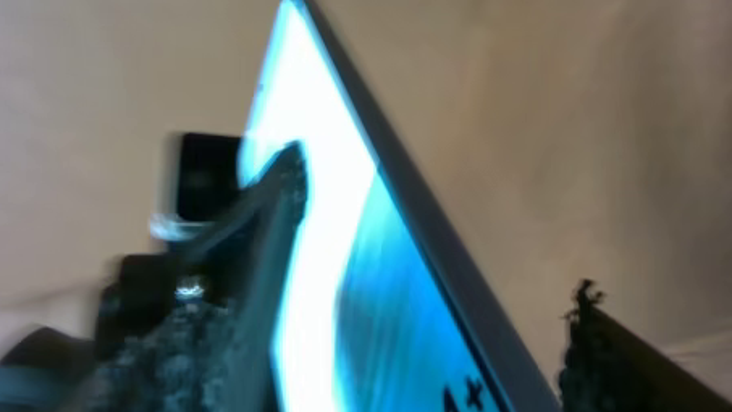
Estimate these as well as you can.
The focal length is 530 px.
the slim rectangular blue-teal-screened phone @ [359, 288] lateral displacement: Left 1 cm.
